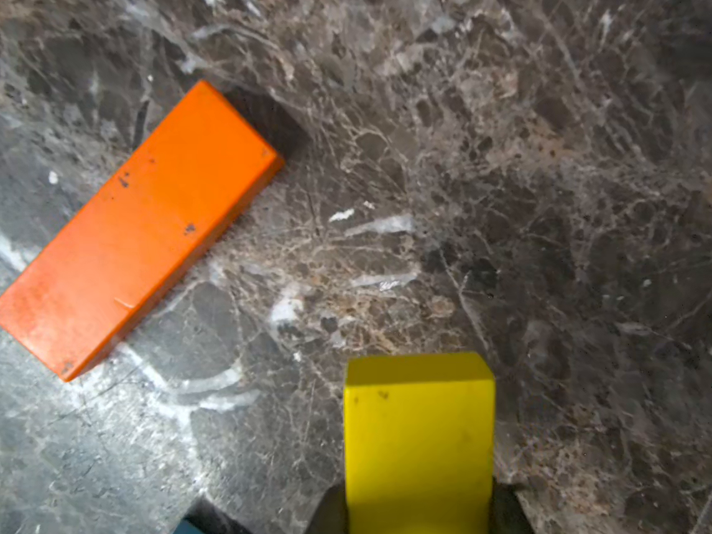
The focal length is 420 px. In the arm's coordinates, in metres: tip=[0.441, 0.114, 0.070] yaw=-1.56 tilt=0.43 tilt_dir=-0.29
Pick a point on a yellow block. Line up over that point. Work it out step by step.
Yellow block: pixel (418, 434)
Where the gripper would land: (413, 507)
Gap right in the picture ~ -0.001 m
Gap up in the picture ~ 0.021 m
Picture right, in the arm's axes = (cos(yaw), sin(yaw)) = (cos(-1.56), sin(-1.56)) = (0.011, -1.000)
Picture up, in the arm's axes = (-sin(yaw), cos(yaw)) = (1.000, 0.011)
Move = gap right * picture right + gap up * picture up = -0.001 * (0.011, -1.000) + 0.021 * (1.000, 0.011) = (0.021, 0.001) m
New position = tip + move = (0.441, 0.114) + (0.021, 0.001) = (0.462, 0.115) m
Distance to move = sqrt(0.021**2 + 0.001**2) = 0.021 m
Lined up before the move (within 0.02 m)? 0.021 >= 0.02, so no
